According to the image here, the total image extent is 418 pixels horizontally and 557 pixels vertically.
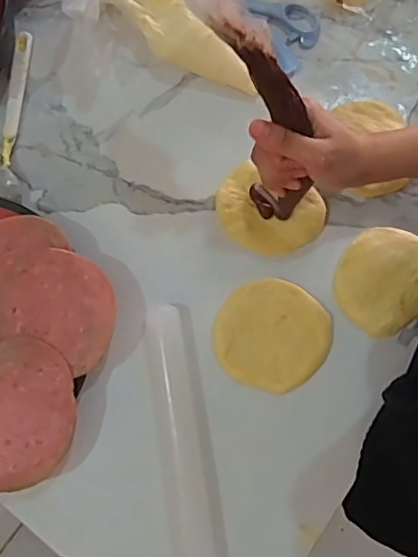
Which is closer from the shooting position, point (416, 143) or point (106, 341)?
point (416, 143)

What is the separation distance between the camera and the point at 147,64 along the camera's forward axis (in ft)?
1.62

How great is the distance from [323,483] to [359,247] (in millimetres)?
186

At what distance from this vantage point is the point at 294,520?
0.44m

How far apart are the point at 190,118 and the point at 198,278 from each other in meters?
0.14

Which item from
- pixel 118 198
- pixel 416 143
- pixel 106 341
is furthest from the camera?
pixel 118 198

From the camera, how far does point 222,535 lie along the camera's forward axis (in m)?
0.44

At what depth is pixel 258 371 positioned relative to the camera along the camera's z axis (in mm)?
447

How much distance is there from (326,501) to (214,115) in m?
0.33

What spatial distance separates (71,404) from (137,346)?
0.223ft

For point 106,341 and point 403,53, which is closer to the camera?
point 106,341

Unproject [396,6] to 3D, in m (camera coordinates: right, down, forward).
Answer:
(0.179, -0.260, 0.491)

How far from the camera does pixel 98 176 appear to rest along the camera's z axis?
48.1 centimetres

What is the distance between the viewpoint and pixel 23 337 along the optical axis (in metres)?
0.45

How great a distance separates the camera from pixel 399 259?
0.45 m

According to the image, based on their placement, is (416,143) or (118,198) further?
(118,198)

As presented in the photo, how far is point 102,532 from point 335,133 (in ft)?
1.16

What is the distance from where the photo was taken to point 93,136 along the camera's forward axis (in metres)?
0.49

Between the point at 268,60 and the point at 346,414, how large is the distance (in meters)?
0.29

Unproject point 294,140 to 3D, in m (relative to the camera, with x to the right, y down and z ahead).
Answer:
(0.058, -0.094, 0.364)

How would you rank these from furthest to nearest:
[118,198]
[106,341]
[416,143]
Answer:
[118,198], [106,341], [416,143]

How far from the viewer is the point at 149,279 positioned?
467 millimetres

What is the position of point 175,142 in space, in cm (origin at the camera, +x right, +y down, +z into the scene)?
(-3.0, -12.3, 48.5)
